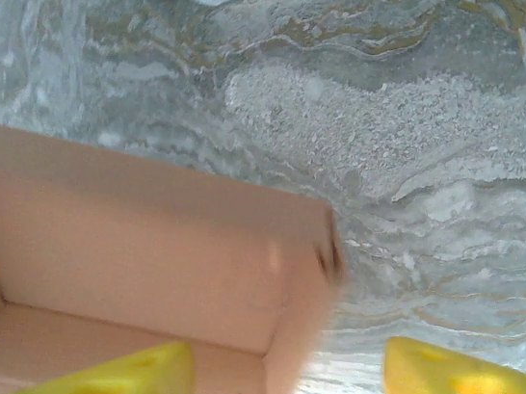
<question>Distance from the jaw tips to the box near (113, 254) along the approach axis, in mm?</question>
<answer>approx. 68 mm</answer>
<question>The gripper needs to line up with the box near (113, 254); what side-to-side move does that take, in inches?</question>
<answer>left 2.9 in</answer>
